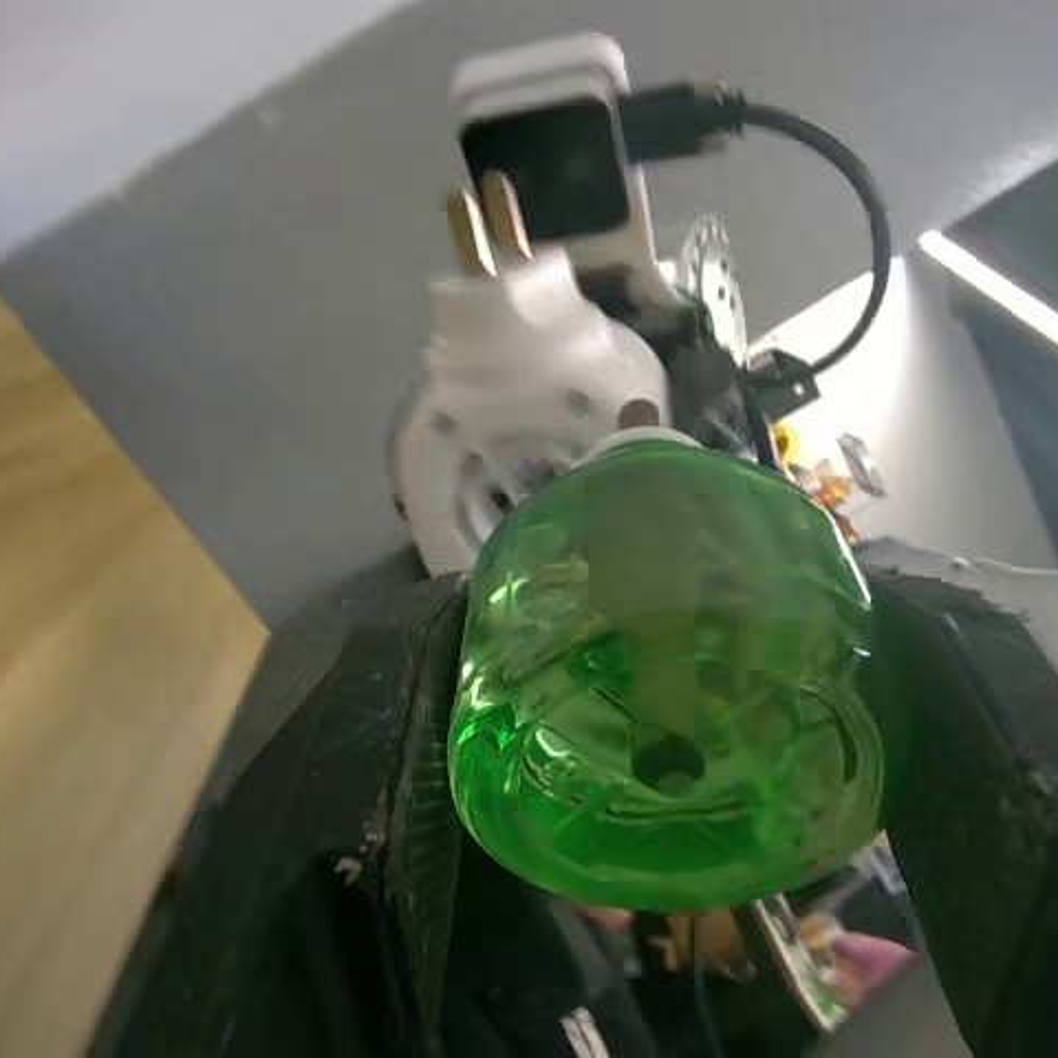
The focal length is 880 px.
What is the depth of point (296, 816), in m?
0.06
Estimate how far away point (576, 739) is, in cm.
8.4
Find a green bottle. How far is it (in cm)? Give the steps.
Position in the image: (668, 748)
Edges: (461, 670), (856, 670)
Apparent span = 856 - 461 = 395 px
Physical span ≈ 3.7 cm
Distance from the camera = focal length × physical span / apparent span = 880 × 3.7 / 395 = 8.2 cm
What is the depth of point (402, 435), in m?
0.17
